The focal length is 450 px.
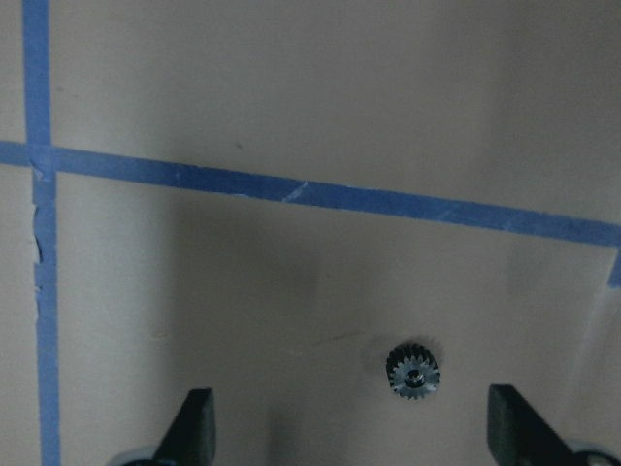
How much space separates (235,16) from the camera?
16.4 cm

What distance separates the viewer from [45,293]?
0.197m

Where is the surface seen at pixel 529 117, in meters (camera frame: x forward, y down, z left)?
(0.171, -0.044, -0.082)

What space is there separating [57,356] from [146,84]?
130mm

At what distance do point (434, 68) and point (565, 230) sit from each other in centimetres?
8.5

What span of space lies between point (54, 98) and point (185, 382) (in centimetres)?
13.2

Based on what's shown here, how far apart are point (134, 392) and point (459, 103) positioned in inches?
7.47

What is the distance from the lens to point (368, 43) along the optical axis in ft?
0.542

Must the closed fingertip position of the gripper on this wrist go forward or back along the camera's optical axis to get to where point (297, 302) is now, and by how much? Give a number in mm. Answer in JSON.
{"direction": "forward", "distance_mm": 35}

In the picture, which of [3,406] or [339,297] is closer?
[339,297]

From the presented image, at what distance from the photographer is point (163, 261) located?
0.627ft

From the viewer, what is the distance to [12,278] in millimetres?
195

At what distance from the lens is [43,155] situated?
0.591ft

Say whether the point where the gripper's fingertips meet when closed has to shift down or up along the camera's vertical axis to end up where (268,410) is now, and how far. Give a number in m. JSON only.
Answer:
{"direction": "down", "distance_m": 0.025}

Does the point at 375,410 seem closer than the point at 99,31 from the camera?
No

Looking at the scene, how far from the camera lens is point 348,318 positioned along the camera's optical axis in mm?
197

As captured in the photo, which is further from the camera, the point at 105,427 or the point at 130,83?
the point at 105,427

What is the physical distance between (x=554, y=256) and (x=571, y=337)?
0.129 ft

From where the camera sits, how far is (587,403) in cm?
20.5

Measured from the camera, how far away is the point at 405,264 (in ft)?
0.619

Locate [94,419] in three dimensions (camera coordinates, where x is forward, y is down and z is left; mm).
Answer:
(215, 89, 105)

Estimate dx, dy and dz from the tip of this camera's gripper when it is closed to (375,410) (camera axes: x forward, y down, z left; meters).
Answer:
(0.049, 0.024, -0.017)

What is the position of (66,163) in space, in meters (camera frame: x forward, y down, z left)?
(0.181, -0.029, 0.099)

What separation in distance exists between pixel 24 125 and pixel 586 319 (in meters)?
0.246

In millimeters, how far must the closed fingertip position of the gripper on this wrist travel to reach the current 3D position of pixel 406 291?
53
